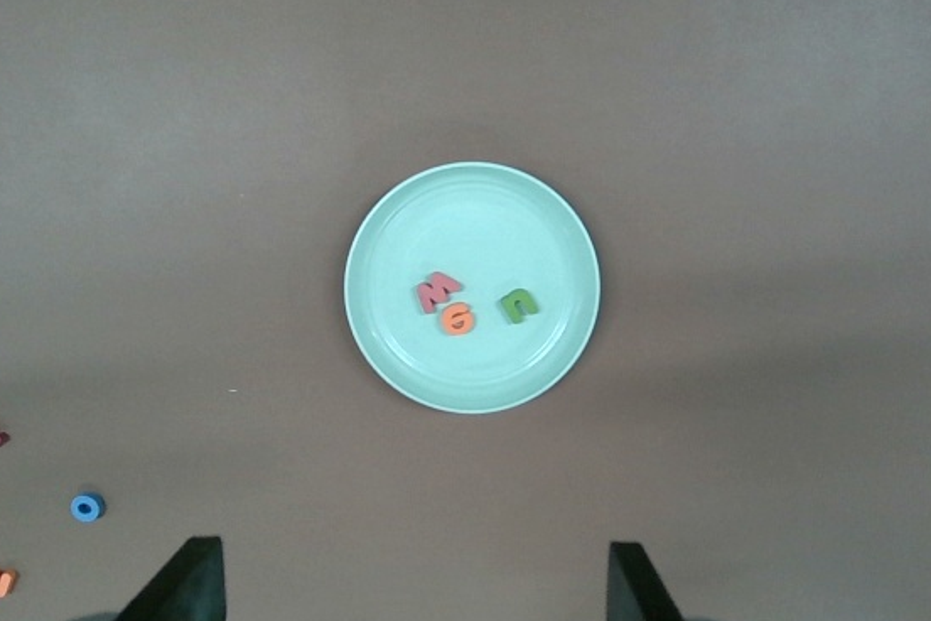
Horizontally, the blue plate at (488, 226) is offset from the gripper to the right.
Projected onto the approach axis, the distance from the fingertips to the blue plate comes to 14 inches.
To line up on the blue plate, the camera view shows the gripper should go up.
